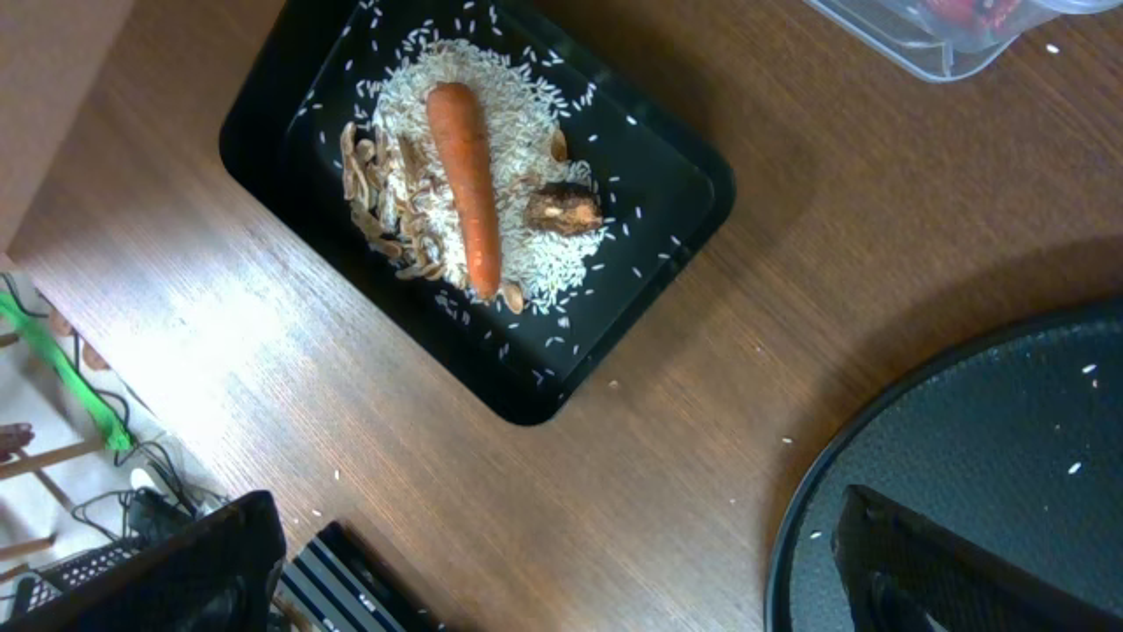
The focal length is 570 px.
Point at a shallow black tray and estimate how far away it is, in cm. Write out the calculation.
Position in the image: (299, 97)
Edge pixels: (355, 283), (570, 39)
Size in pixels = √((570 - 355)² + (283 - 39)²) = 325 px
Real size ≈ 19.5 cm
Distance from the camera = focal length · real size / size in pixels = 570 · 19.5 / 325 = 34.2 cm
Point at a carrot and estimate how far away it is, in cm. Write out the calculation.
Position in the image: (453, 111)
Edge pixels: (447, 83), (498, 288)
Size in pixels = √((498 - 447)² + (288 - 83)²) = 211 px
Real size ≈ 11.9 cm
Distance from the camera = focal length · real size / size in pixels = 570 · 11.9 / 211 = 32.1 cm
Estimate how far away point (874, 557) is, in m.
0.084
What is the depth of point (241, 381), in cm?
42.6
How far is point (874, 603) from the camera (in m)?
0.084
